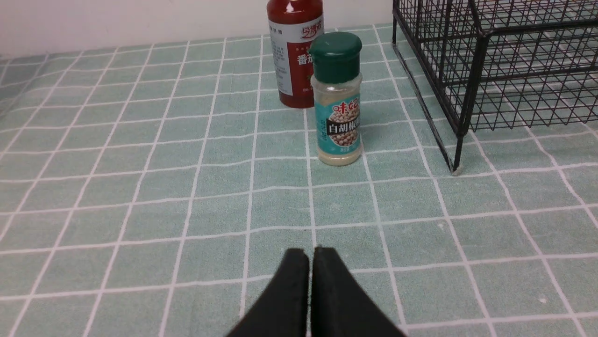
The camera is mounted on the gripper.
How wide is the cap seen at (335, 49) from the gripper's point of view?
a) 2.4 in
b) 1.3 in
b
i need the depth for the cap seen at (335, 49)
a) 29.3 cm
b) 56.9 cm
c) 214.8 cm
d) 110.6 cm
a
